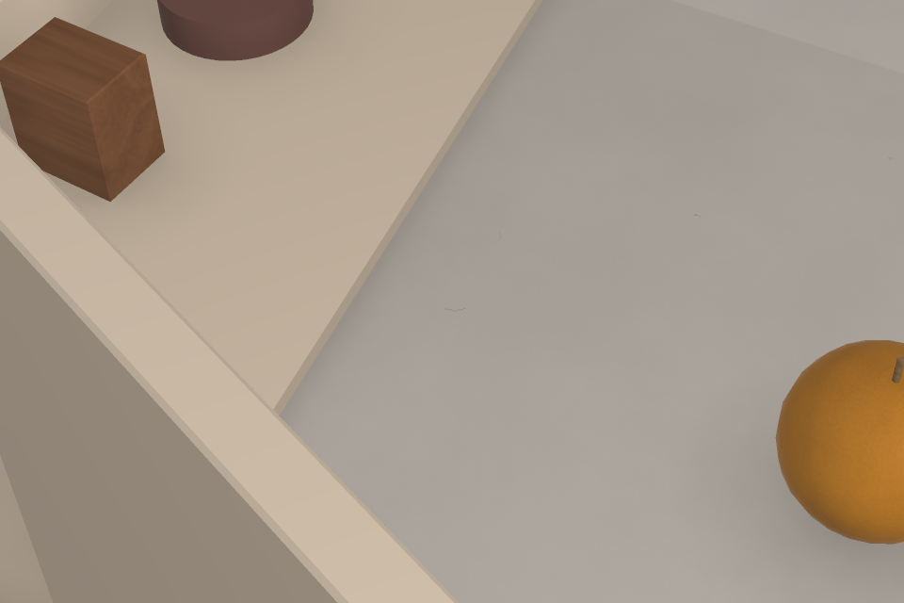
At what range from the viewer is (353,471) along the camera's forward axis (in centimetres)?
57.0

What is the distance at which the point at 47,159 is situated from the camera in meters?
0.658

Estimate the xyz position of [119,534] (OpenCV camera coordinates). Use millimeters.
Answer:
(-70, 49, 357)

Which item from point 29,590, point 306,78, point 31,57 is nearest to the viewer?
point 29,590

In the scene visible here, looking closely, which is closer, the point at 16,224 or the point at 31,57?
the point at 16,224

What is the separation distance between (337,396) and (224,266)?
73mm

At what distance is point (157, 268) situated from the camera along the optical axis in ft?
2.061

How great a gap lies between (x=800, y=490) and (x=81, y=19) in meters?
0.377

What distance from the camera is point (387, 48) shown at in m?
0.714

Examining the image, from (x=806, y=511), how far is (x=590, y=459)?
0.073 metres

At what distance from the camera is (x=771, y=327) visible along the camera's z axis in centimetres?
61.0

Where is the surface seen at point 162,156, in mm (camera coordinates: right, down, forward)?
(-115, -57, 670)

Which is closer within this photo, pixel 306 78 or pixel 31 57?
pixel 31 57

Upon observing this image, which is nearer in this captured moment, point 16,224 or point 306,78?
point 16,224

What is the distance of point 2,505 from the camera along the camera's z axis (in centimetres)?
46.9

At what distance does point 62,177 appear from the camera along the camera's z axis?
0.660m

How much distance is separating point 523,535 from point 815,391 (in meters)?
0.106

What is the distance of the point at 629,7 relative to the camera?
74.0cm

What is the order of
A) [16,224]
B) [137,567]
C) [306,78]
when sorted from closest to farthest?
[16,224]
[137,567]
[306,78]

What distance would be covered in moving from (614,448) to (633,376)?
33mm

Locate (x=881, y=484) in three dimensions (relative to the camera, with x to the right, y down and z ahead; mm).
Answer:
(129, 55, 506)

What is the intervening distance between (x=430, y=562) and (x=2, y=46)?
0.935 feet

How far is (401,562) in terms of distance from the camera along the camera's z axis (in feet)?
0.840
